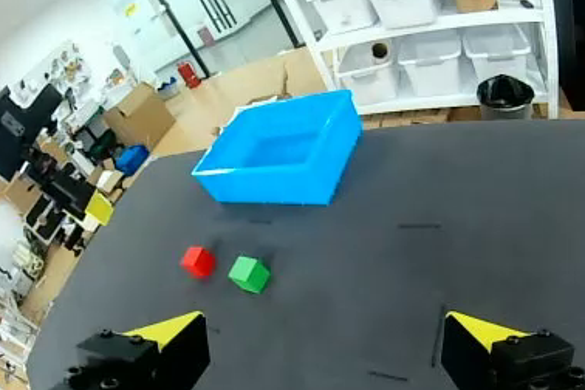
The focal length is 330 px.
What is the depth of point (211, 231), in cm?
47.6
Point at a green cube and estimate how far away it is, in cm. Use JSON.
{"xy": [249, 271], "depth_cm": 35.2}
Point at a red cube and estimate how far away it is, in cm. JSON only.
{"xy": [197, 260], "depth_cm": 40.2}
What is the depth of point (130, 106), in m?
2.865
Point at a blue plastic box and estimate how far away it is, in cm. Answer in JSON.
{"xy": [283, 152], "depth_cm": 54.4}
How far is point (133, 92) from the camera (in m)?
2.969
